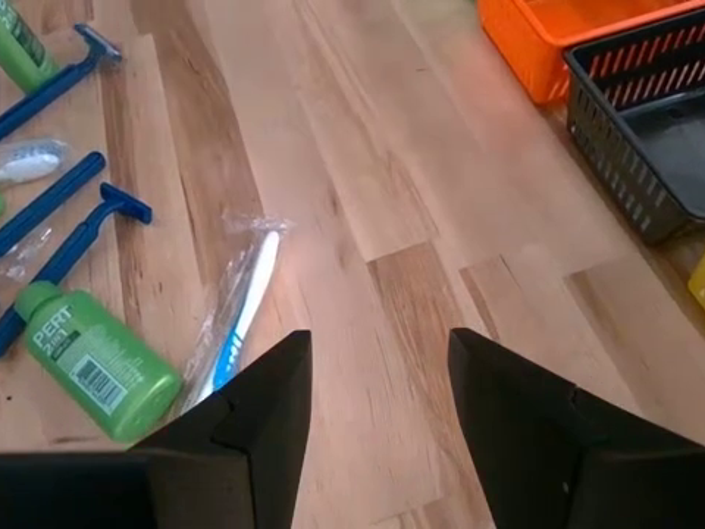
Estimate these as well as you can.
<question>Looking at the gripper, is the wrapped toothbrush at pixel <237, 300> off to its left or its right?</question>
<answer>left</answer>
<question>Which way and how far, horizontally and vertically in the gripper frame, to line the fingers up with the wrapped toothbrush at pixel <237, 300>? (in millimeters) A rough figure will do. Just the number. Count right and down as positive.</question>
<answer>-66, 50</answer>
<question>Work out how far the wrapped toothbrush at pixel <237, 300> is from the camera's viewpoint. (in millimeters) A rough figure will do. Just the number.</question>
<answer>249</answer>
